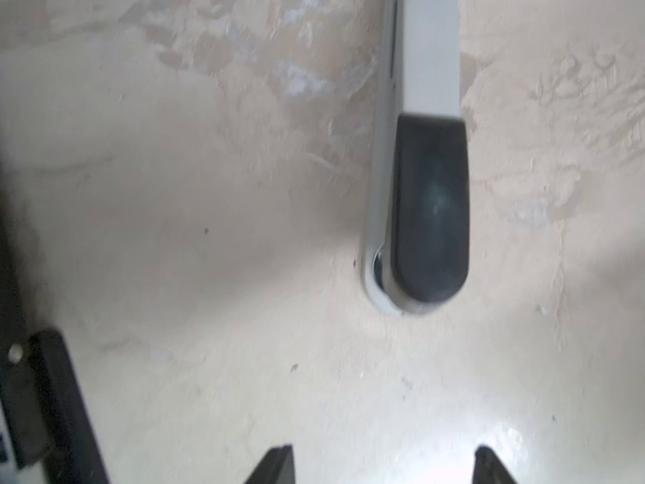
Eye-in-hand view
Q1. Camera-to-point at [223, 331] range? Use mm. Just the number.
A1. 194

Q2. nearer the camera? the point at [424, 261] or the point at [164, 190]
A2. point at [424, 261]

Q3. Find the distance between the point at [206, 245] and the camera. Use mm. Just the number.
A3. 196

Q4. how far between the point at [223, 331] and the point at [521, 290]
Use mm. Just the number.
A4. 149

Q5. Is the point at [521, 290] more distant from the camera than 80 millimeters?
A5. Yes

